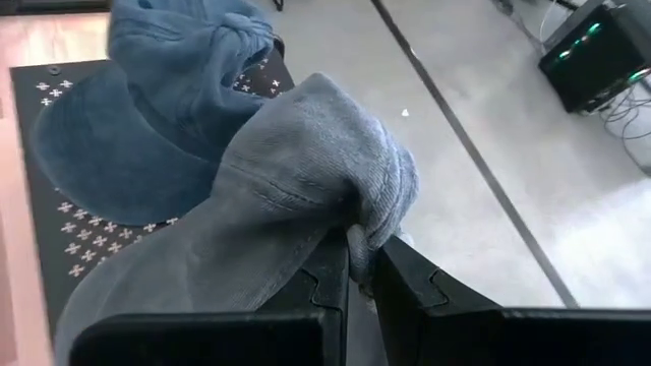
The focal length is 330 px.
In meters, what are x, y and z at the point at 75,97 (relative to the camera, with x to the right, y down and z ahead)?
(-0.183, -0.062, 0.233)

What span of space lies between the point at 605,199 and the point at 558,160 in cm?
35.6

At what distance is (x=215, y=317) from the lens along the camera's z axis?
35mm

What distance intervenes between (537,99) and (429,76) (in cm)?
83.1

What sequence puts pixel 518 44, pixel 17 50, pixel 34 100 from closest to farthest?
pixel 34 100, pixel 17 50, pixel 518 44

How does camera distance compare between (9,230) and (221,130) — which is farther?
(9,230)

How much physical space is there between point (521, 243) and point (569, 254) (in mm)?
304

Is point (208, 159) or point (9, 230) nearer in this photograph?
point (208, 159)

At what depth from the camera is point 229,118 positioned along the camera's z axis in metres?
0.174

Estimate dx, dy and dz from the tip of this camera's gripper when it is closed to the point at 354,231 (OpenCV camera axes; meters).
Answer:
(-0.004, -0.006, -0.022)

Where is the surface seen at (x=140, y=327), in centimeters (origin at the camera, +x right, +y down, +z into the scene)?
(-2.0, 1.5, 3.5)

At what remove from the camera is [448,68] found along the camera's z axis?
2074 millimetres

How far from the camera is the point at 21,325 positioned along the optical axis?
1.030 feet

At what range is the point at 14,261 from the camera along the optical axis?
0.334 m

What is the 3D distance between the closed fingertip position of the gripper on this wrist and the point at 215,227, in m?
0.058

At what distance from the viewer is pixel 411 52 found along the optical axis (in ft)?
6.708

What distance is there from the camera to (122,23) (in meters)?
0.177

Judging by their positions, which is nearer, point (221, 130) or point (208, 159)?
point (221, 130)

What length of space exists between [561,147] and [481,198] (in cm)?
84.6

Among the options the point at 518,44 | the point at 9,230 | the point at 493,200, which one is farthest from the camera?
the point at 518,44

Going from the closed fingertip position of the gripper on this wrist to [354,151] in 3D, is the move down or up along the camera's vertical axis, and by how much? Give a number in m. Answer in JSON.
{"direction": "up", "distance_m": 0.027}

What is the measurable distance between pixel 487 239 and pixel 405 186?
1.670 metres

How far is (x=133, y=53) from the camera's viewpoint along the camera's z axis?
175 mm

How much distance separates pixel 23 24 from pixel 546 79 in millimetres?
2790

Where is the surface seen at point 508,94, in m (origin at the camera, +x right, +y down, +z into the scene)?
(1.153, -0.584, 2.141)

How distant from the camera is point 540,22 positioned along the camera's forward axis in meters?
2.677

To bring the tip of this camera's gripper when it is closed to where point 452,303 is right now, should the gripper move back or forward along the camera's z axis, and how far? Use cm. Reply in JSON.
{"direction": "back", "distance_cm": 4.9}
